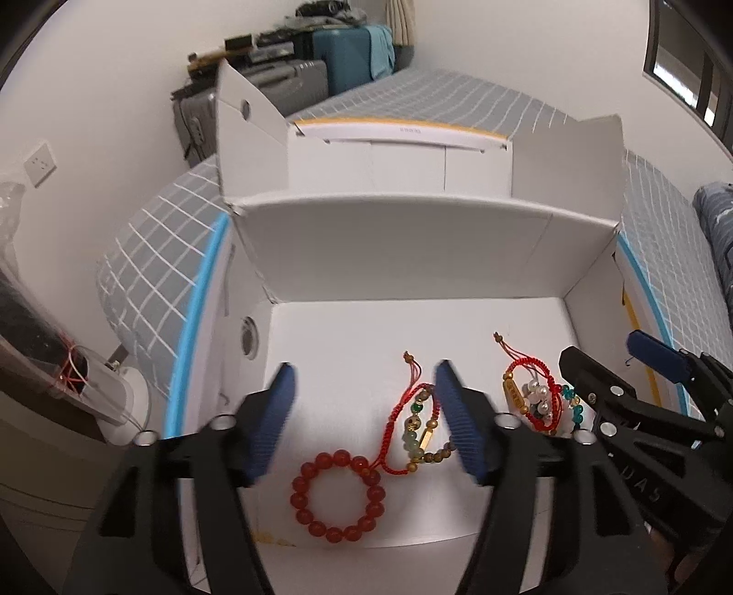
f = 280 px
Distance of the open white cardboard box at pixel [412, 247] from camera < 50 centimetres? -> Yes.
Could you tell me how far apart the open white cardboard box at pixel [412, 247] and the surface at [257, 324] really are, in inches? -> About 5.5 inches.
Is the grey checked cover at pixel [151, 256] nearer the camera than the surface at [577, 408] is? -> No.
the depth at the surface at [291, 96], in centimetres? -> It's roughly 62.9 centimetres from the lens.
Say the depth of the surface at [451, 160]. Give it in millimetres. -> Somewhere near 363 millimetres.
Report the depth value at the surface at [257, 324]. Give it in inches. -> 8.7 inches or so.
